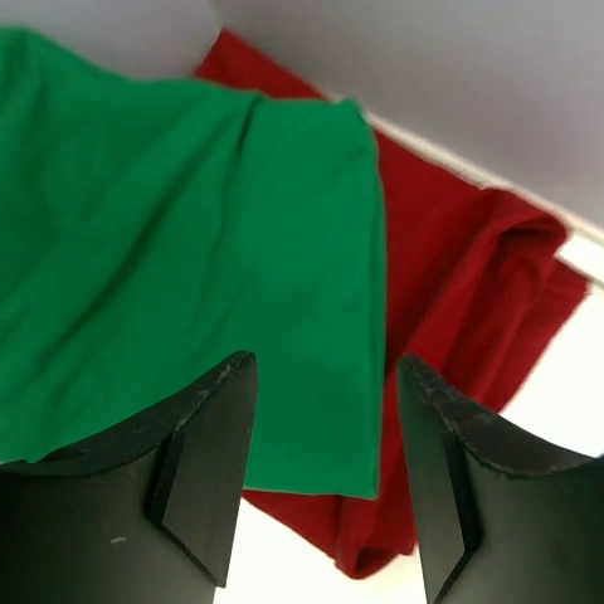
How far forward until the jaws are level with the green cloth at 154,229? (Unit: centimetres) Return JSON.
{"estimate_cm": 10.7}
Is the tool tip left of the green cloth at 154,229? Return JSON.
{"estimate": false}
